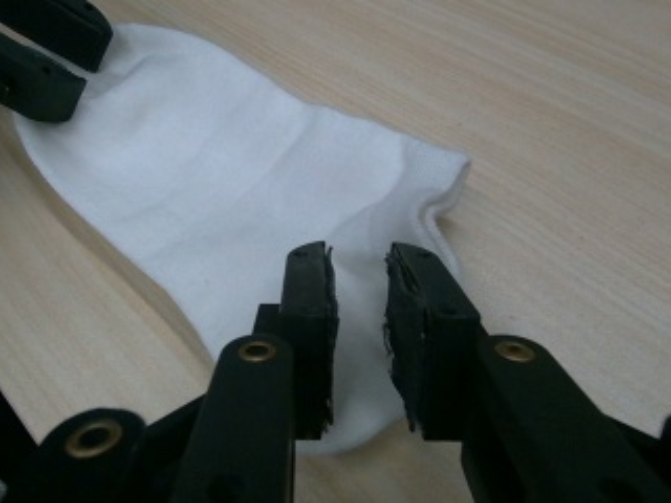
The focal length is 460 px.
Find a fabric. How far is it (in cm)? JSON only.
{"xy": [219, 172], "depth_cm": 15.9}
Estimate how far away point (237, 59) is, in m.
0.174
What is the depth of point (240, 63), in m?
0.172
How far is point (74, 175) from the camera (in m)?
0.163
